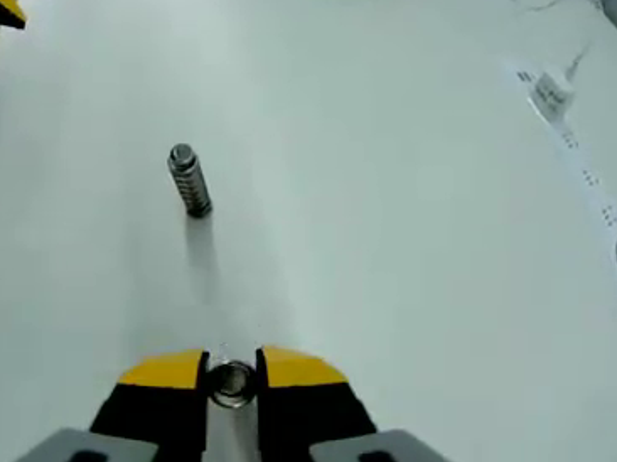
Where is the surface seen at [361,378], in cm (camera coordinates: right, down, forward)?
(3.1, 7.9, 17.9)

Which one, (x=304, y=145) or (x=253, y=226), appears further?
(x=304, y=145)

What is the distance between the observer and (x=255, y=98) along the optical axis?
0.815 ft

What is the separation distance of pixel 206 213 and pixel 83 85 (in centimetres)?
17.6

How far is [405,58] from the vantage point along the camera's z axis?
11.32 inches

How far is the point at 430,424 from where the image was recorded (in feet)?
0.563

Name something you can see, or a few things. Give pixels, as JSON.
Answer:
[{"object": "spring", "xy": [230, 381]}]

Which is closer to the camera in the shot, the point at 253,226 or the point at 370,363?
the point at 370,363

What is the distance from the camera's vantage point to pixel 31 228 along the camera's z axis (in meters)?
0.184

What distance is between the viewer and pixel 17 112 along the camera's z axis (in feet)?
0.727

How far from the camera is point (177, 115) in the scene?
0.770 feet

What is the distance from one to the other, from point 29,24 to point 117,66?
0.203 metres

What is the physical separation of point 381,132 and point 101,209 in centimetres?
20.0

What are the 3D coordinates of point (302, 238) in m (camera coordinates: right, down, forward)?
(-0.003, 0.004, 0.207)

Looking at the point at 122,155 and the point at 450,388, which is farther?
the point at 122,155

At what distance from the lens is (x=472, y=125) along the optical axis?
26.2cm

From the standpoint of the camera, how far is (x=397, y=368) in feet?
0.600

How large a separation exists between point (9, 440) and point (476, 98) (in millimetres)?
431
